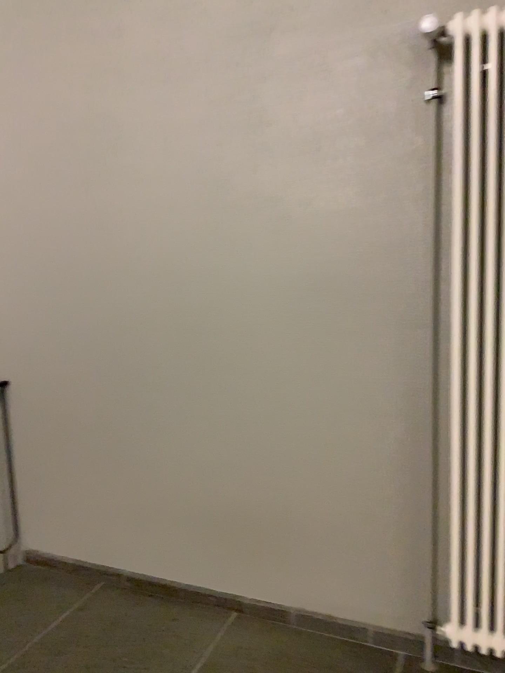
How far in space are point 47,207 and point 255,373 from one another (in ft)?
3.94

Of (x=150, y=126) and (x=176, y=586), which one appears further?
(x=176, y=586)

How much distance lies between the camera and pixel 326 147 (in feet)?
6.35

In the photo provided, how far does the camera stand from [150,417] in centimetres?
240

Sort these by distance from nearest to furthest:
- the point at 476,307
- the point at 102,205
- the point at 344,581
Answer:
the point at 476,307
the point at 344,581
the point at 102,205

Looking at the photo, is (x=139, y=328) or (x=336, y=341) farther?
(x=139, y=328)

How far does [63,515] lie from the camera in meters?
2.68

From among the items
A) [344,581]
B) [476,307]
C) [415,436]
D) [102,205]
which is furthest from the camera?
[102,205]

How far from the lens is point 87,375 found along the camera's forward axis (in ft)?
8.25

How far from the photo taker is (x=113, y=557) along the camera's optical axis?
2.58 meters

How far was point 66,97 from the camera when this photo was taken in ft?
7.74

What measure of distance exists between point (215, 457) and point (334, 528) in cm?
54

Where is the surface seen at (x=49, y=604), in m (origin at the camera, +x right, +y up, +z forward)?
(-0.86, -1.18, 2.38)

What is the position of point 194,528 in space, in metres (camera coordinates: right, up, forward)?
(-0.24, -0.85, 2.38)

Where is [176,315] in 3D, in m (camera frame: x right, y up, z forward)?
(-0.31, 0.06, 2.28)

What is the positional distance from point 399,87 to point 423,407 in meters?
1.07

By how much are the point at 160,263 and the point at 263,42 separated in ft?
2.96

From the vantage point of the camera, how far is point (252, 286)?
2125 millimetres

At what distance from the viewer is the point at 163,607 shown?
7.70ft

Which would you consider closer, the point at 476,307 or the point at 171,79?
the point at 476,307

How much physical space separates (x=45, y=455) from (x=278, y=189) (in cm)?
169

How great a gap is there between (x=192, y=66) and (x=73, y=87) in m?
0.57

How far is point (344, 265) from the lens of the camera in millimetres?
1969
